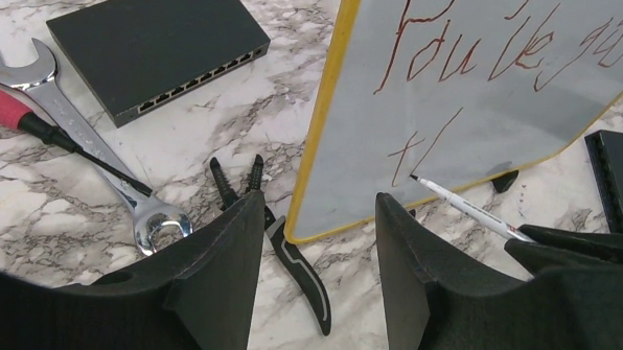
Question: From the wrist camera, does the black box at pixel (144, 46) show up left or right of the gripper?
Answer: Left

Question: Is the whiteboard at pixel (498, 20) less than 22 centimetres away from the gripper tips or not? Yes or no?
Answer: Yes

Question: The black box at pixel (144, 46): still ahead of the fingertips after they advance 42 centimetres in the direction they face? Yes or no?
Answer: No

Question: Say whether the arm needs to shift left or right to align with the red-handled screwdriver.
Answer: Left

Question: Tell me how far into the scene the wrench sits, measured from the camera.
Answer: 32.8 centimetres

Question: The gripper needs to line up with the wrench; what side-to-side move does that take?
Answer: Left 23.9 centimetres

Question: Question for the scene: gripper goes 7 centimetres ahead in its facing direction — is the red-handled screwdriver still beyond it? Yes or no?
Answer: Yes

